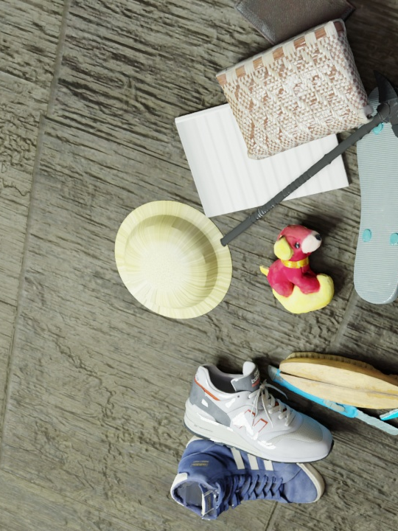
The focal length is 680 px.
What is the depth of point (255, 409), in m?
0.959
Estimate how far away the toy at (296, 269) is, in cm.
93.1
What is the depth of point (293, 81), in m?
0.805
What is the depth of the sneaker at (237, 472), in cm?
104.2
